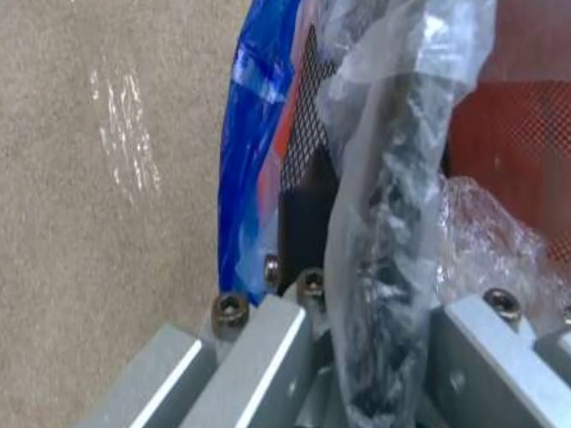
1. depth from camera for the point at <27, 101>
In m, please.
0.356 m
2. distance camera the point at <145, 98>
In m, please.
0.393 m
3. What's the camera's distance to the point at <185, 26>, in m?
0.409 m
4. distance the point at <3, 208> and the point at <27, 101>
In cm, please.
7.0 cm
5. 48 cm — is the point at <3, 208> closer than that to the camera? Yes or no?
yes
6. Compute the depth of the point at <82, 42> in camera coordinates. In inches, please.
14.7 in
